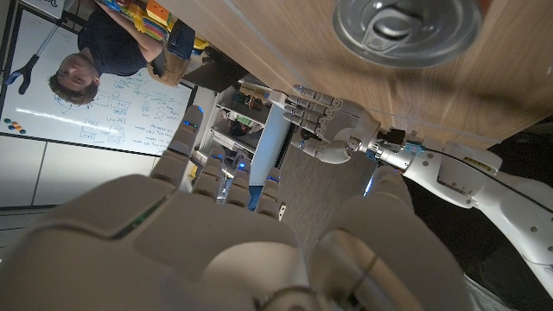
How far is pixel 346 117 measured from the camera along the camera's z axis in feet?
1.30

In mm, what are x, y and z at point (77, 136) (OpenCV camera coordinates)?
(-1533, -169, 1503)

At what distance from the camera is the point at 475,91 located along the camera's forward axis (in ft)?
0.94

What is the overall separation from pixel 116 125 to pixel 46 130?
397mm

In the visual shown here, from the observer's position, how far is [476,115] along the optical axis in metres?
0.35

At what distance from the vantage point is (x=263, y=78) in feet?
2.38

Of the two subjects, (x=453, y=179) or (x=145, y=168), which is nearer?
(x=453, y=179)

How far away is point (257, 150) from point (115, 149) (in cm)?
126.7

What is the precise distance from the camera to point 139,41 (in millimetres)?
1066

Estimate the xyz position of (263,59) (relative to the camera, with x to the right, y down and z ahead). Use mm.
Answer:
(-27, -263, 539)

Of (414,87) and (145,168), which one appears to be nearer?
(414,87)

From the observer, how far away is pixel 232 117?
221.1cm

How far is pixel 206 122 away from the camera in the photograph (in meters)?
2.42

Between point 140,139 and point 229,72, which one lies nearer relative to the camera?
point 229,72

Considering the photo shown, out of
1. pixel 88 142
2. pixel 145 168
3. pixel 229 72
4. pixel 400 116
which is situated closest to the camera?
pixel 400 116

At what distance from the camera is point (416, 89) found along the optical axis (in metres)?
0.35

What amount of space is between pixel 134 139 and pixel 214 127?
2.872ft

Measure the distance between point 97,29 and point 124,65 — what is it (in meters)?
0.21

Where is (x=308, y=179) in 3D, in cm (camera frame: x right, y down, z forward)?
(26.6, 13.0, 140.9)

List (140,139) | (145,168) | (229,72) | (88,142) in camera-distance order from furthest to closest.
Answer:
(145,168), (140,139), (88,142), (229,72)

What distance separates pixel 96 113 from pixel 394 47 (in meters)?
2.07

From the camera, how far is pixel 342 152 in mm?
388
